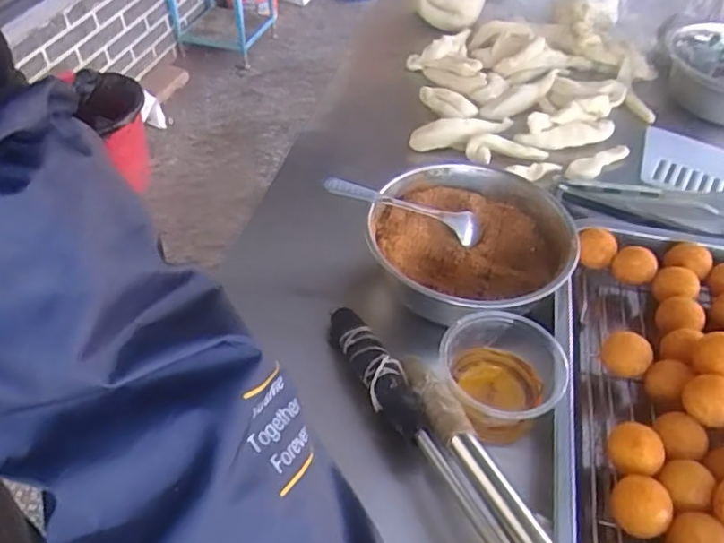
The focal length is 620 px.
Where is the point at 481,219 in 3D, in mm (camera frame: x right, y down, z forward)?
(114, -49, 590)

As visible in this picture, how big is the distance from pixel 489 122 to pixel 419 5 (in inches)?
15.01

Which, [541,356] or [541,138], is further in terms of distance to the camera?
[541,138]

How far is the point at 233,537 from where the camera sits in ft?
0.774

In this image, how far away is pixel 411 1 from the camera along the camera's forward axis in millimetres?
1055

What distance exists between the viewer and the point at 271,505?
0.811 ft

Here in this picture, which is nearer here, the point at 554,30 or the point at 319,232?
the point at 319,232

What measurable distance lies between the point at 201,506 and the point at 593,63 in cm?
84.8

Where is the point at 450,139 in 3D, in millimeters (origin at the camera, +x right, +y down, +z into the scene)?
(104, -155, 726)

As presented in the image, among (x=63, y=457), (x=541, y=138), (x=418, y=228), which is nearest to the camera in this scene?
(x=63, y=457)

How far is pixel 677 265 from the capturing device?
22.05 inches

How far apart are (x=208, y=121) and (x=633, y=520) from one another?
88.36 inches

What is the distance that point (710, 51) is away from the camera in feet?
2.867

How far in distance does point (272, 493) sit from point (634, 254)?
425mm

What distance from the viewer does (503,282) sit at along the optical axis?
0.552 metres

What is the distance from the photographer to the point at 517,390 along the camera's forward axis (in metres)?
0.517

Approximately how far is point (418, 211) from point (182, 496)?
38.1cm

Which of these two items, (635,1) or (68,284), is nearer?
(68,284)

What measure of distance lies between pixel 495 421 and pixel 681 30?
27.07 inches

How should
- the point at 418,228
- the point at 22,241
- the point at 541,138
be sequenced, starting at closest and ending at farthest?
the point at 22,241 < the point at 418,228 < the point at 541,138

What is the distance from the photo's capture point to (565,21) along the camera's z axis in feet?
3.076

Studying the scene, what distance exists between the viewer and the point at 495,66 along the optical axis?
85.6cm

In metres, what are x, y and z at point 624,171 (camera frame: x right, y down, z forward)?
(0.308, -0.117, 0.726)
